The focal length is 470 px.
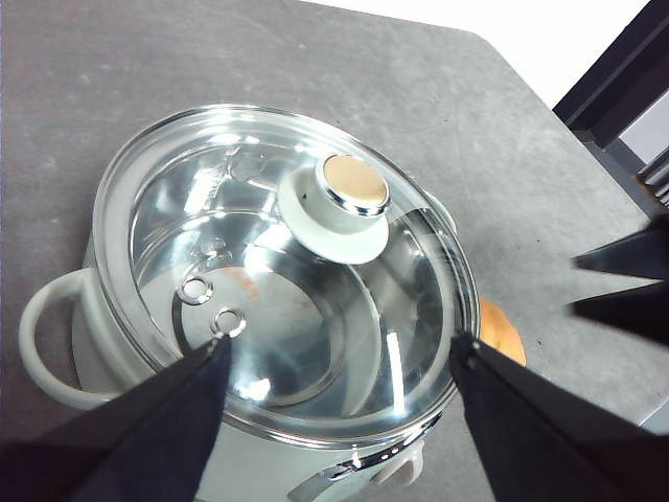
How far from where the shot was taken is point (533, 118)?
0.94 m

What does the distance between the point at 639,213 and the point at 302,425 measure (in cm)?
89.0

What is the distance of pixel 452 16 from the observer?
3.311 ft

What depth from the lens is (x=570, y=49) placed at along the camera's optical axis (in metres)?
1.32

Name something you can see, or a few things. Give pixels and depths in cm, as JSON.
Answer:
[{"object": "lid", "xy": [281, 271], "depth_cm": 41.8}]

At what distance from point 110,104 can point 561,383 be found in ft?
1.83

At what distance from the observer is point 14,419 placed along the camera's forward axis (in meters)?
0.29

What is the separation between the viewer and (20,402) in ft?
0.98

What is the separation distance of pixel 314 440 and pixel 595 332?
517mm

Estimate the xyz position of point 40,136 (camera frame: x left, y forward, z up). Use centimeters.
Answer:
(26.6, 42.1, 10.2)

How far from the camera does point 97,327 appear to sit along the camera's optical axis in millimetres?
227

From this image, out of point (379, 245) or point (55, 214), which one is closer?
point (379, 245)

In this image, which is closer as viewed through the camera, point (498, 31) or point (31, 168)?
point (31, 168)

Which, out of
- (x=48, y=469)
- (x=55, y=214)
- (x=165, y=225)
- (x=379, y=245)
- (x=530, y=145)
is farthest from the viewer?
(x=530, y=145)

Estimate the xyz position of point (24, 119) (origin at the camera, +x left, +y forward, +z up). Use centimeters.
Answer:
(28.3, 42.4, 11.8)

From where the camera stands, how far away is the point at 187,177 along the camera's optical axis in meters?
0.31

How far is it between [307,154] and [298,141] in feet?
0.04

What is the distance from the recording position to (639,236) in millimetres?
265
